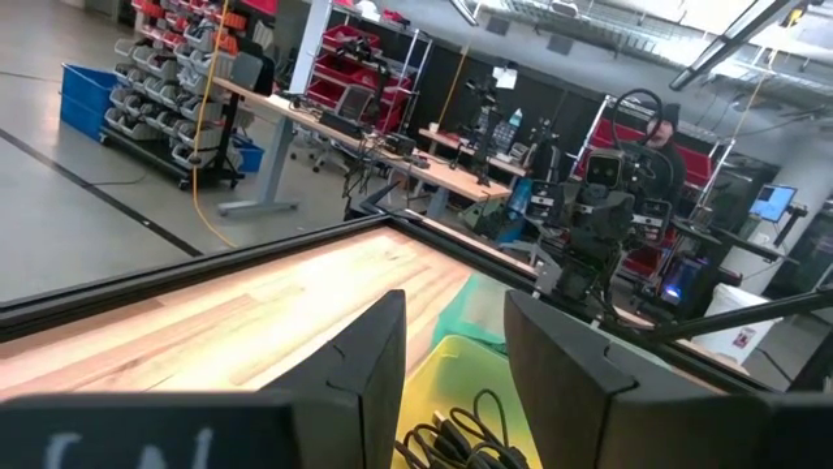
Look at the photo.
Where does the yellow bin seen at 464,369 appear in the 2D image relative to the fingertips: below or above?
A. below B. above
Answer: A
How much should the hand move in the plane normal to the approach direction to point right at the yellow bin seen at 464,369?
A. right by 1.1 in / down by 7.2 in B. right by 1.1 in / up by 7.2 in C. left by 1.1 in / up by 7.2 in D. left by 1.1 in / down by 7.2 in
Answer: A
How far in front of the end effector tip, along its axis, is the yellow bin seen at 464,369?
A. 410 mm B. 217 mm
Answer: B
